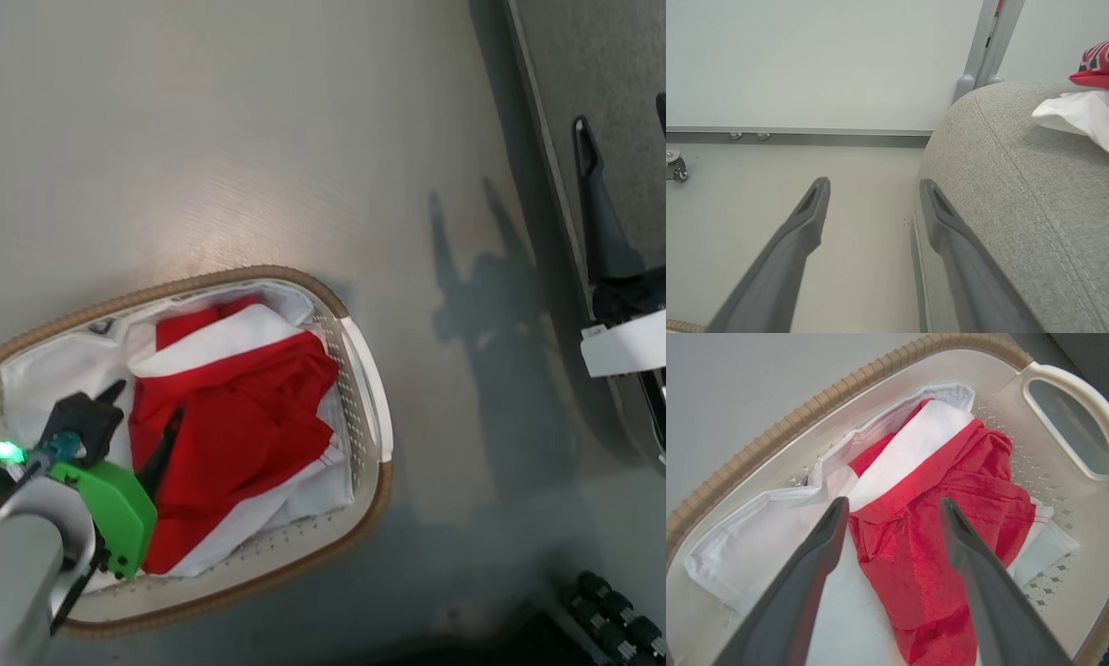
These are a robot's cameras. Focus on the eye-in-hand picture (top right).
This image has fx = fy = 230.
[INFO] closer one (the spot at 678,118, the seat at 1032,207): The seat at 1032,207
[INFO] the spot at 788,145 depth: 68.1 centimetres
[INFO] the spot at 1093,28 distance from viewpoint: 48.3 centimetres
